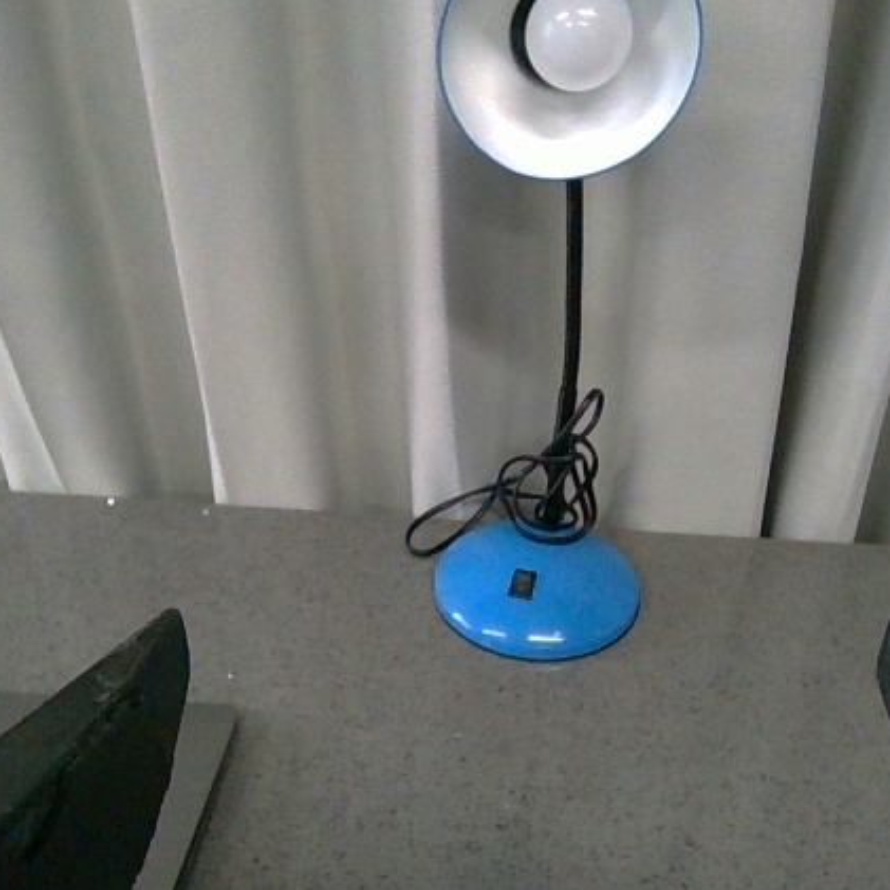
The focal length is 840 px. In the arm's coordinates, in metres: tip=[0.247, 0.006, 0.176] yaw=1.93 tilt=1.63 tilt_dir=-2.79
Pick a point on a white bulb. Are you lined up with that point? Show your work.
White bulb: at (578, 32)
Spot straight below the gripper: below the image
Gap right in the image ≈ 0.050 m
Gap up in the image ≈ 0.333 m
Image right, in the arm's axes = (cos(yaw), sin(yaw)) = (cos(1.93), sin(1.93)) = (-0.352, 0.936)
Image up, in the arm's axes = (-sin(yaw), cos(yaw)) = (-0.936, -0.352)
Move = gap right * image right + gap up * image up = 0.050 * (-0.352, 0.936) + 0.333 * (-0.936, -0.352) = (-0.329, -0.070) m
New position = tip + move = (0.247, 0.006) + (-0.329, -0.070) = (-0.082, -0.064) m
Distance to move = sqrt((-0.329)^2 + (-0.070)^2) = 0.336 m
Lined up (within 0.02 m)? 0.336 >= 0.02, so no
